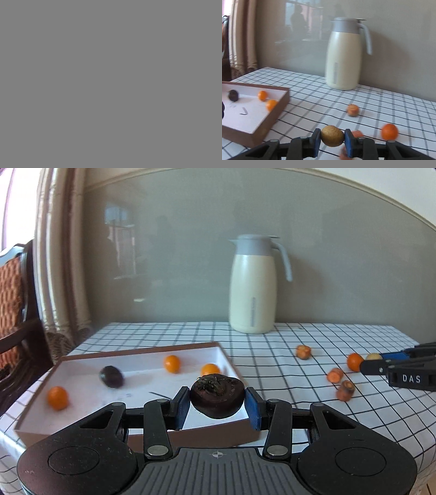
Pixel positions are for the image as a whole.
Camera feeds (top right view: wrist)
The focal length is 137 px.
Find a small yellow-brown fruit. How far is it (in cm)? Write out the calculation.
Position in the image: (332, 135)
Edge pixels: (332, 125), (332, 147)
Size in the image = 147 - 125 = 22 px
Physical size ≈ 2.3 cm
Distance from the camera = focal length · physical size / size in the image = 137 · 2.3 / 22 = 14.3 cm
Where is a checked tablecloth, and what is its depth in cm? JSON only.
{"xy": [418, 122], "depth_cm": 36.4}
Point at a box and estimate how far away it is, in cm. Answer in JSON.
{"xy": [275, 111], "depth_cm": 31.9}
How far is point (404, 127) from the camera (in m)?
0.340
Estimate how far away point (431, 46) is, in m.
0.428
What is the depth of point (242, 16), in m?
0.563
